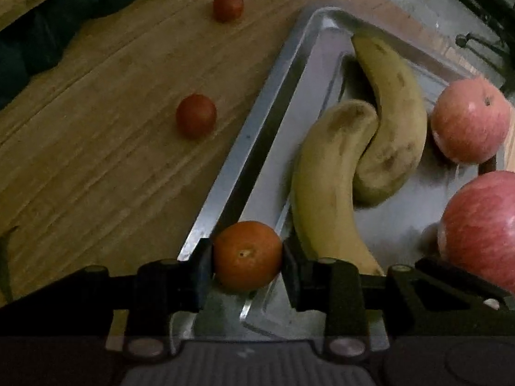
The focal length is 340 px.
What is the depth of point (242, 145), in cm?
19.8
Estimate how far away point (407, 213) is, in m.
0.210
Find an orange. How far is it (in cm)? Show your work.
Pixel: (248, 255)
Endpoints: (246, 221), (250, 292)
Apparent size = sqrt((250 - 246)^2 + (292 - 221)^2) = 71 px
True size ≈ 3.1 cm
Distance = focal length * true size / apparent size = 340 * 3.1 / 71 = 14.8 cm
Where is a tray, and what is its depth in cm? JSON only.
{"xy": [267, 102], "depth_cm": 21.2}
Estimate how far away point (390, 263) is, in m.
0.195
